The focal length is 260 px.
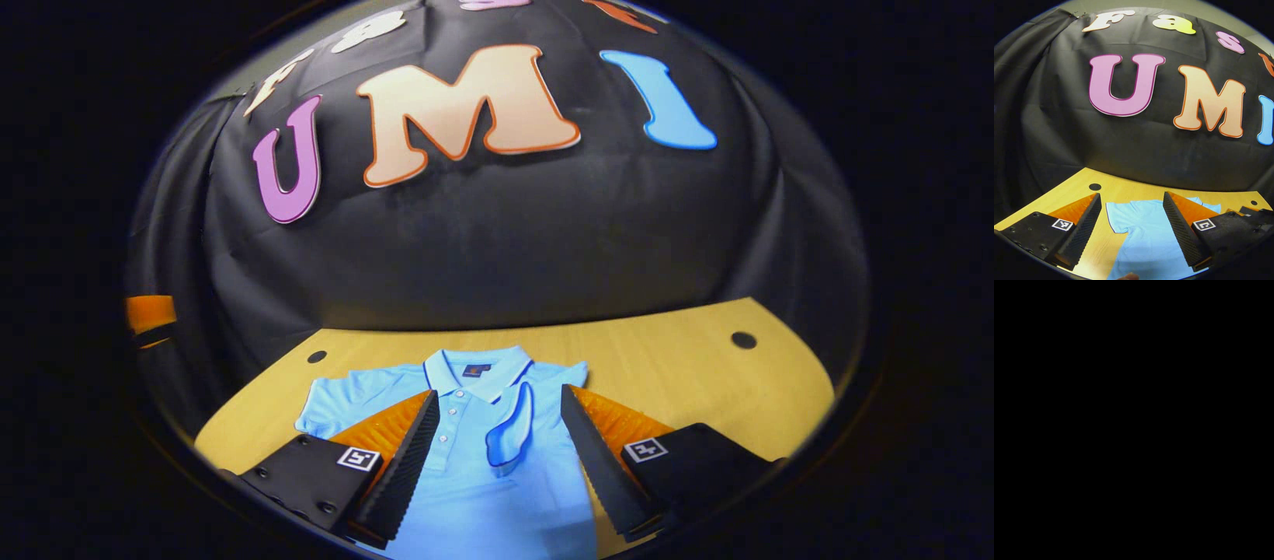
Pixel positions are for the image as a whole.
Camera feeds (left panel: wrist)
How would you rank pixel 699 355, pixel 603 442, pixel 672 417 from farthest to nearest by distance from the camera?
pixel 699 355
pixel 672 417
pixel 603 442

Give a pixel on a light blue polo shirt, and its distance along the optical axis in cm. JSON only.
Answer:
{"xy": [473, 437], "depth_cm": 23.2}

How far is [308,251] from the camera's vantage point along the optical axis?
1.317ft

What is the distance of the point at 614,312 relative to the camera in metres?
0.419

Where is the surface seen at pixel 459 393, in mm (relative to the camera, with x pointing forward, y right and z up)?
(301, -50, -164)

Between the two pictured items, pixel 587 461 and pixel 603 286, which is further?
pixel 603 286

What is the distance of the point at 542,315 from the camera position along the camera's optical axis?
44.0 centimetres

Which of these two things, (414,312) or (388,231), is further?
(414,312)

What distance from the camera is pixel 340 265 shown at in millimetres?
428

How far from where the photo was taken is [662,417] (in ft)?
0.644

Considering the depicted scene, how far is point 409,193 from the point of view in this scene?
0.353m

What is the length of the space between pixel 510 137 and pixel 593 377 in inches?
15.88

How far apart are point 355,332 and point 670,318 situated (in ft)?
2.269

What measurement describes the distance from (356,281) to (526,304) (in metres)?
0.341

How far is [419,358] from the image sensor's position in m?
0.409

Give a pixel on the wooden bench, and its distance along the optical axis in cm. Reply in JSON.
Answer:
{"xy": [683, 373], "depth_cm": 24.6}

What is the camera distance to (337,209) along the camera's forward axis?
366 mm

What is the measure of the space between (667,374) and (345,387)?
504 millimetres

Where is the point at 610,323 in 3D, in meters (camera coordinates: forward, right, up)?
(0.416, 0.207, -0.076)
